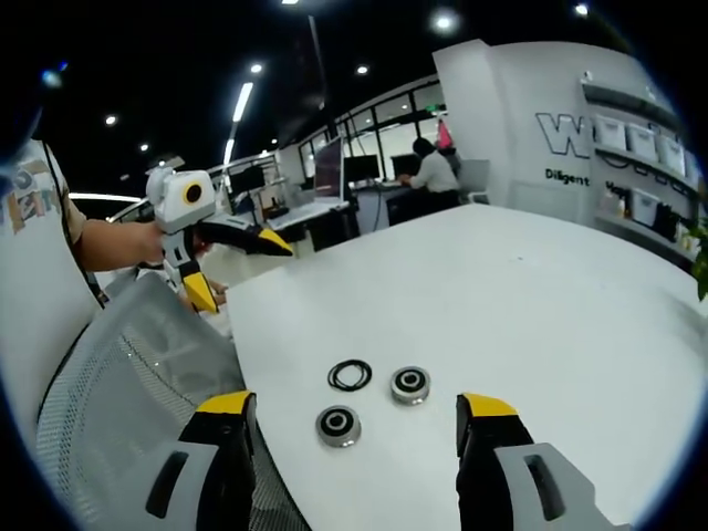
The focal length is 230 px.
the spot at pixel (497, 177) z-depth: 184.6 centimetres
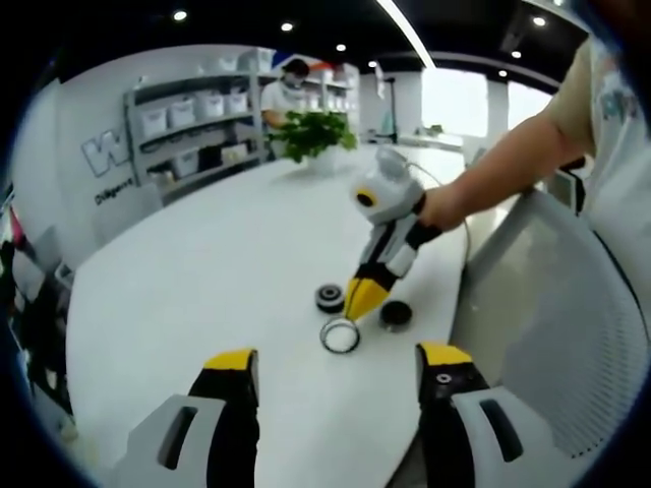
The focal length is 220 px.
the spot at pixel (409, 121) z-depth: 433.3 centimetres
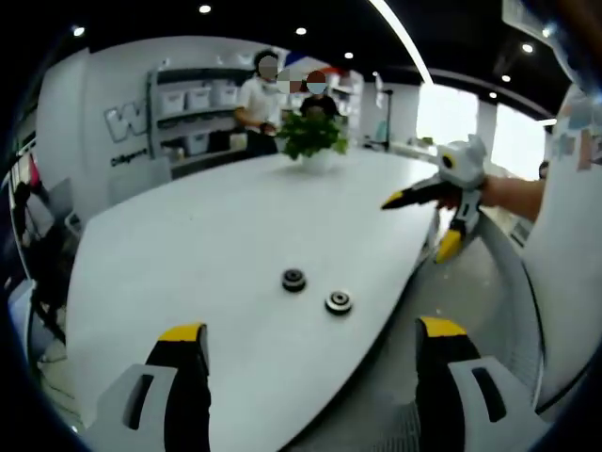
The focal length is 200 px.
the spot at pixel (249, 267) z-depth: 37.8 centimetres
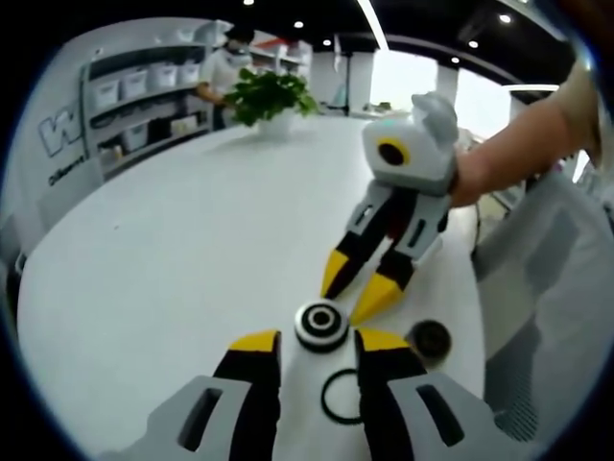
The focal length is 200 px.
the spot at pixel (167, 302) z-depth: 16.5 centimetres
